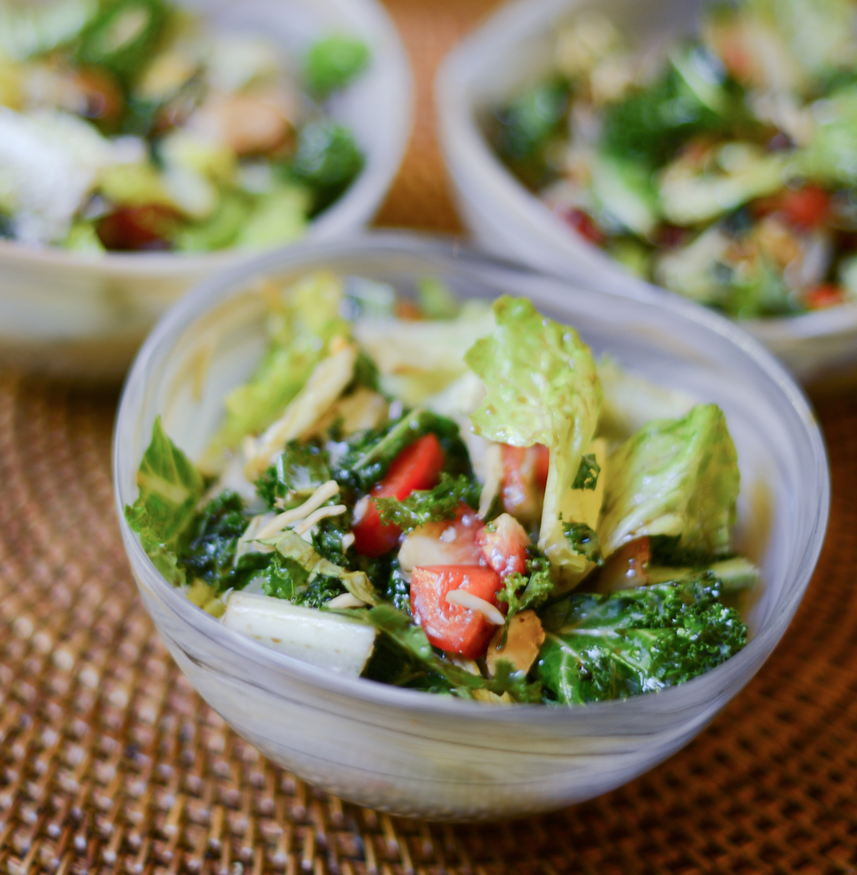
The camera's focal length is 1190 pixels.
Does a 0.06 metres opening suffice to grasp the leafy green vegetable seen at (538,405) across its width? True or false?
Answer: true
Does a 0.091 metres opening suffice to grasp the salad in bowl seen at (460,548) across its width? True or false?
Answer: false
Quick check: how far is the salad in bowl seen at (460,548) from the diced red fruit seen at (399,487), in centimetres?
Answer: 2.0 centimetres
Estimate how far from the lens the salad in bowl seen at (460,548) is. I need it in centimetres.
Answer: 24.6 centimetres
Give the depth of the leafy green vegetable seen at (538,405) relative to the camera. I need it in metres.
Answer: 0.252 metres
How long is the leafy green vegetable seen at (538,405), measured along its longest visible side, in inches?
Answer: 2.3 inches
